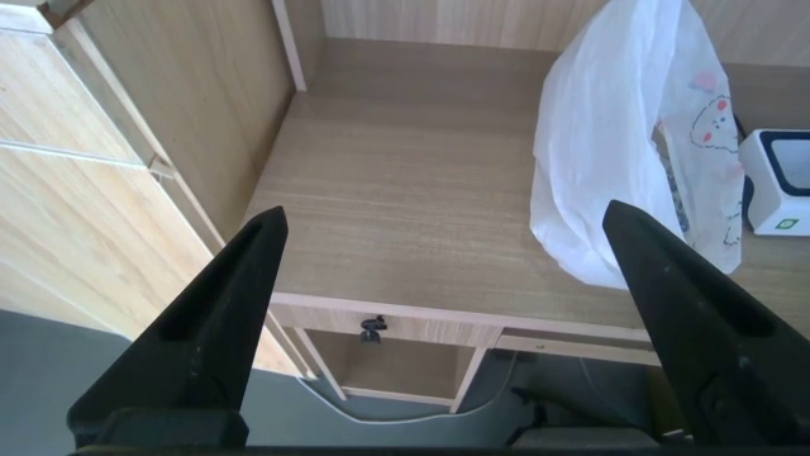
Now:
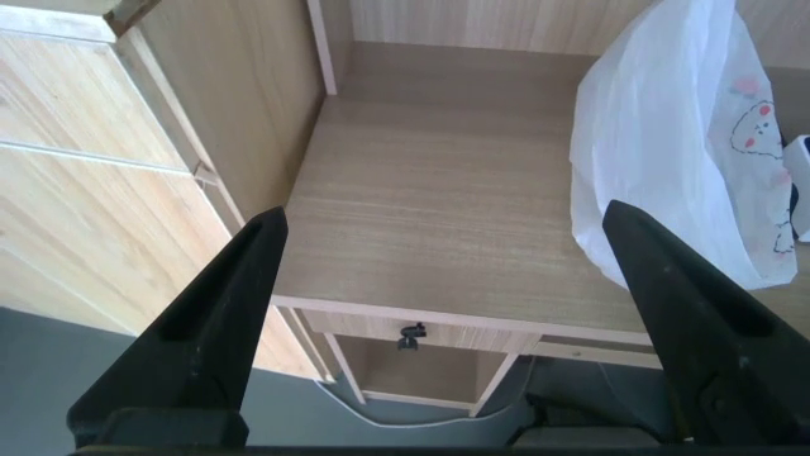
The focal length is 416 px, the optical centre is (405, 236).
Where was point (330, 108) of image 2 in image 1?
[300, 104]
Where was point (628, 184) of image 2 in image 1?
[579, 177]
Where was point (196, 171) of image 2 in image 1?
[151, 164]
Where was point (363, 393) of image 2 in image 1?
[343, 389]
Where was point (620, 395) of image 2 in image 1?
[600, 391]
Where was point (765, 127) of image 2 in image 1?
[721, 121]
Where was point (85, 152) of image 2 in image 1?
[40, 146]
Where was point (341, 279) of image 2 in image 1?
[300, 272]
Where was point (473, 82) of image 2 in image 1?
[443, 79]
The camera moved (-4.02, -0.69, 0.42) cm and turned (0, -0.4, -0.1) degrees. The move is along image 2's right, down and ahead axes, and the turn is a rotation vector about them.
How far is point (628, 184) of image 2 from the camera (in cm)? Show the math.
Match in image 1: (579, 177)
Lens distortion: small
Without the rotation = (579, 177) rotated by (0, 0.4, 0.1) degrees = (583, 177)
Shift in x = 583 − 628 = -45 px
Pixels from centre = 583 − 405 = 178 px
Depth = (focal length × move right − pixels from centre × move ahead) / shift = (416 × (-4.02) − 178 × 0.42) / (-45) = (-1672.32 − 74.76) / (-45) = -1747.08 / (-45) = 38.8 cm
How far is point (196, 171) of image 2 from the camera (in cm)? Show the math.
Match in image 1: (151, 164)
Lens distortion: small
Without the rotation = (151, 164) rotated by (0, 0.4, 0.1) degrees = (155, 164)
Shift in x = 155 − 196 = -41 px
Pixels from centre = 155 − 405 = -250 px
Depth = (focal length × move right − pixels from centre × move ahead) / shift = (416 × (-4.02) − (-250) × 0.42) / (-41) = (-1672.32 − (-105)) / (-41) = -1567.32 / (-41) = 38.2 cm
